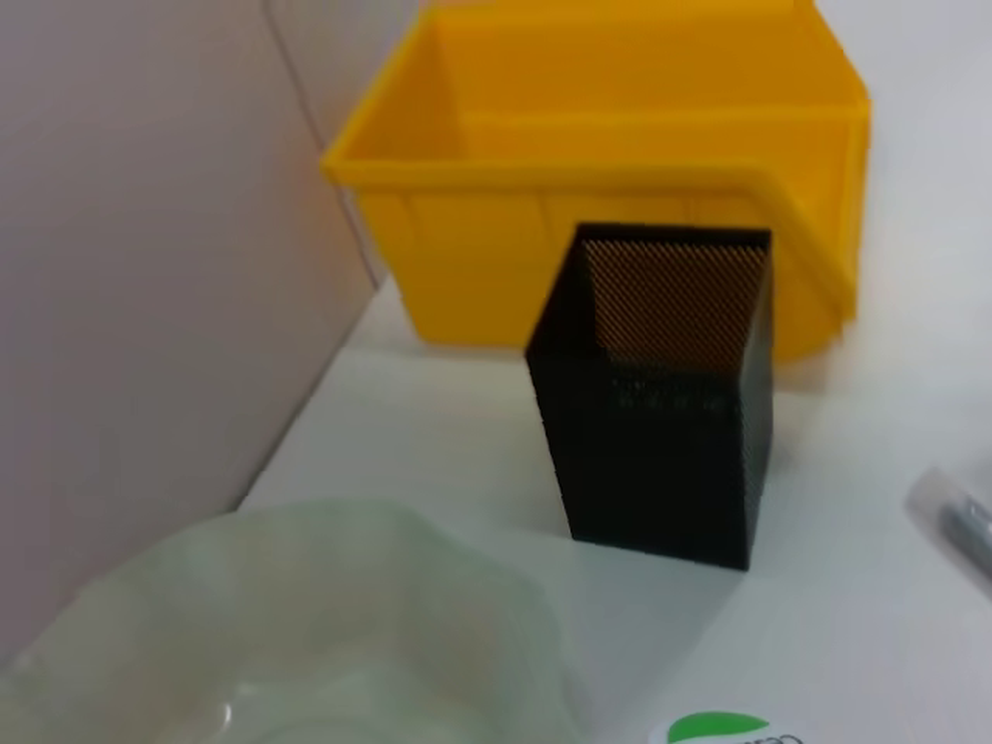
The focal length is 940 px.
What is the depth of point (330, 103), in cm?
47.2
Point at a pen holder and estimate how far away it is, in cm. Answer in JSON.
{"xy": [662, 290], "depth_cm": 36.7}
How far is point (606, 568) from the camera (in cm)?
37.9
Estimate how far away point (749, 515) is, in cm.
35.2
